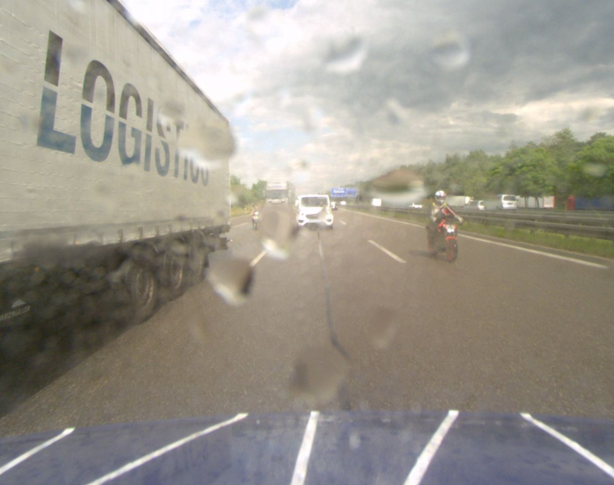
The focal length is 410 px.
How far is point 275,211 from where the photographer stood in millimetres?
42937

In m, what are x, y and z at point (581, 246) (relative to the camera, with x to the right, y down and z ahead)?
(7.45, 0.09, 11.03)

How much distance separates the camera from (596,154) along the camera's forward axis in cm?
4873

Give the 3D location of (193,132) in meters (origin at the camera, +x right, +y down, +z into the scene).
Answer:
(-2.15, -2.07, 7.62)

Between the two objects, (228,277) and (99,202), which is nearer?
(99,202)

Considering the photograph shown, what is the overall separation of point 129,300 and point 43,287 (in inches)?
38.7

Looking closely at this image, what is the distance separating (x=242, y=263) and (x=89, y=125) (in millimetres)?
7663

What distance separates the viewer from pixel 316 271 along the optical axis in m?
9.88

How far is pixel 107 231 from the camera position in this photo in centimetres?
442

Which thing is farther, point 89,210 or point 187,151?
point 187,151

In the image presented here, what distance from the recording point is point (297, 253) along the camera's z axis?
13.4 m

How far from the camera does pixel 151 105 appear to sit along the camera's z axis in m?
5.57

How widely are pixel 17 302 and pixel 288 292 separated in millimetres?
4471

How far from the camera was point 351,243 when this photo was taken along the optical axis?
15.8 m

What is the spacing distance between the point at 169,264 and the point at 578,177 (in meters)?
61.3

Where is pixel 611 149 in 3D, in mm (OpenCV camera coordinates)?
(37008, -11309, 48346)

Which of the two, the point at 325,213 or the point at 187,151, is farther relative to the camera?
the point at 325,213

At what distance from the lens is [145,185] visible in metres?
5.37

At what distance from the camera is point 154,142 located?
5609 millimetres

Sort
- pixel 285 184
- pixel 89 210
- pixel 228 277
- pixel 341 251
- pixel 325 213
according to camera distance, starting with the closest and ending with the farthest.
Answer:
pixel 89 210 < pixel 228 277 < pixel 341 251 < pixel 325 213 < pixel 285 184

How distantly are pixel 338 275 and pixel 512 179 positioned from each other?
226ft

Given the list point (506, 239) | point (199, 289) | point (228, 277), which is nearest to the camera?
point (199, 289)

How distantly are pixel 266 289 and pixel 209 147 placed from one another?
132 inches
